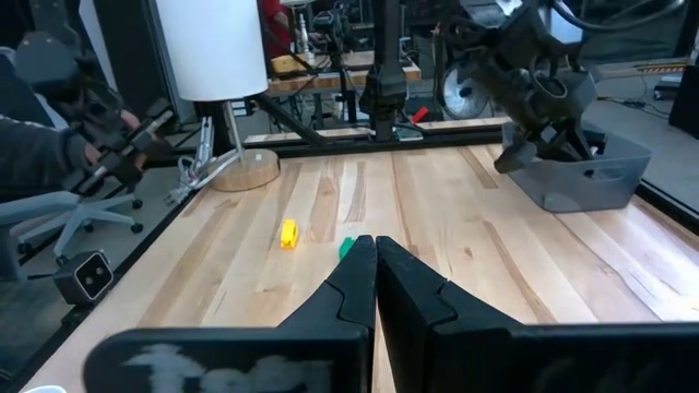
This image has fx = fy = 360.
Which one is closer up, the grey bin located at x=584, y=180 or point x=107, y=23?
the grey bin located at x=584, y=180
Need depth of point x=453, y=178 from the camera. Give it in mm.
about 630 millimetres
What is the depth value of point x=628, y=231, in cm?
about 45.0 centimetres
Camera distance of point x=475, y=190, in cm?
about 58.2 centimetres
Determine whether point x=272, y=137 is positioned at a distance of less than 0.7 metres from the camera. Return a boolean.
false
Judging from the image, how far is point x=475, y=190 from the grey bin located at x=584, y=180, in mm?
about 154 millimetres
